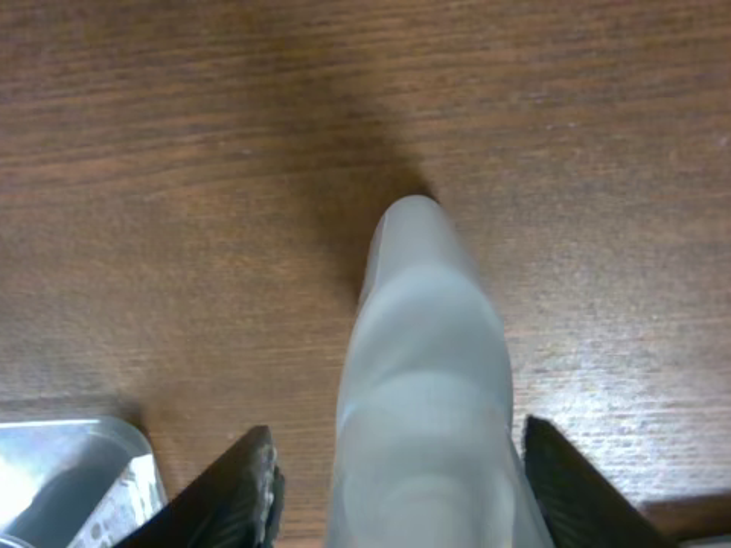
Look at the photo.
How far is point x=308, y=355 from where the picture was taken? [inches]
Depth: 7.6 inches.
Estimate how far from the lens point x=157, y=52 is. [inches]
It's 6.4 inches away.
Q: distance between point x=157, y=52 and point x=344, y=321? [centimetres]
About 11.2 centimetres, straight-line.
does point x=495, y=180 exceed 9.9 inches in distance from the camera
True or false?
False
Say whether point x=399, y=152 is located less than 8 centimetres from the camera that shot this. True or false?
False
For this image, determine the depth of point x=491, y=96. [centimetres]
Approximately 16.0 centimetres.
